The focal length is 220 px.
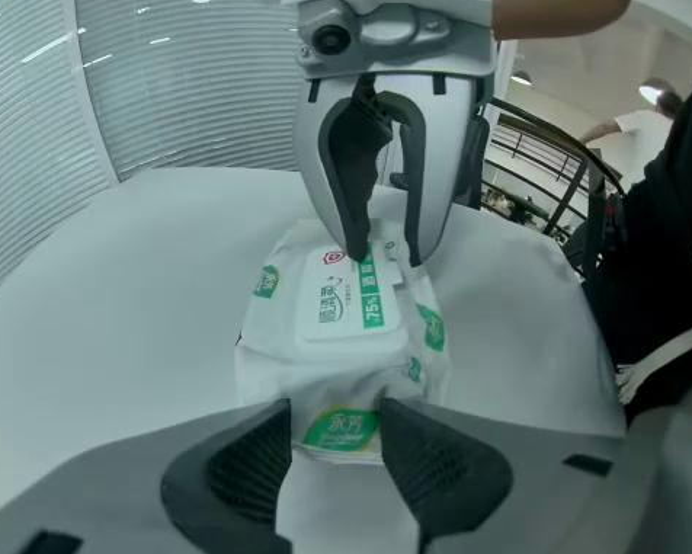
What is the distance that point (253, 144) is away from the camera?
66.7 cm

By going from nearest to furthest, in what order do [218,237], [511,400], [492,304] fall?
[511,400] → [492,304] → [218,237]

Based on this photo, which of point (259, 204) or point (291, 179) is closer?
point (259, 204)

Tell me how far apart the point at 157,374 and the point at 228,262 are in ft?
0.392

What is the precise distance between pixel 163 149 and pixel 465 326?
853 mm

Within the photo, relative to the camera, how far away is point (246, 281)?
7.22 inches

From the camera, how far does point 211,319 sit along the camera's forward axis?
0.153 metres

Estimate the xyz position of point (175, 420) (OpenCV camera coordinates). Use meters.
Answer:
(-0.105, 0.088, 0.097)

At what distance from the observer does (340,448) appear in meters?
0.094

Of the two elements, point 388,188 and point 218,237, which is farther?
point 388,188

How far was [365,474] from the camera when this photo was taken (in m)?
0.090

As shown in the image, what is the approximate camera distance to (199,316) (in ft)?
0.505

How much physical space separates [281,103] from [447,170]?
2.637 ft

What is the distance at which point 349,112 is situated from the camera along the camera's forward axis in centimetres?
11.3

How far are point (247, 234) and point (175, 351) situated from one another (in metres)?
0.147

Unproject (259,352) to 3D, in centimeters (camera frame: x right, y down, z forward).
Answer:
(-4.7, 4.1, 11.0)

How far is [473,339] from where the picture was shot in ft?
0.516

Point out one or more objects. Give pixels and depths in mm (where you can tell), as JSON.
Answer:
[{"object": "wet wipes pack", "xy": [339, 354], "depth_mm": 123}, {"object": "ribbed blind", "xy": [151, 77]}]
